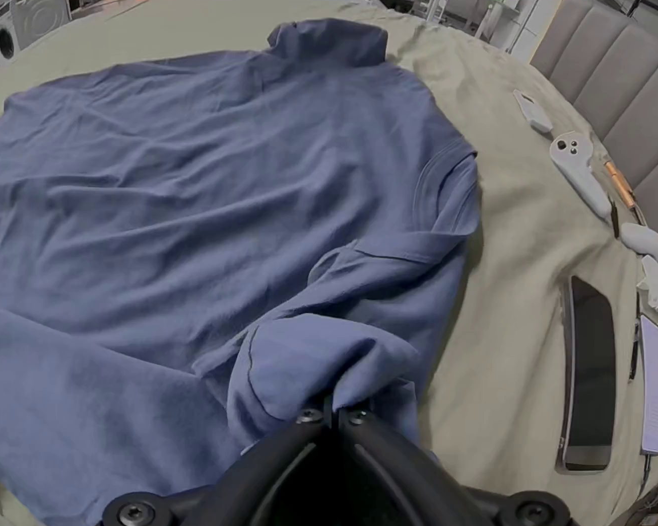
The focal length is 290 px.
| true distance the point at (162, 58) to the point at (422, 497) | 43.4 centimeters |
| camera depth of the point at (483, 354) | 15.0 centimeters |
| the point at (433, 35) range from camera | 51.0 centimeters |
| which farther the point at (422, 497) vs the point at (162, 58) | The point at (162, 58) |
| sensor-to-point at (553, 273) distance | 19.2 centimeters |
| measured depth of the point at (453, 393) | 13.7 centimeters |
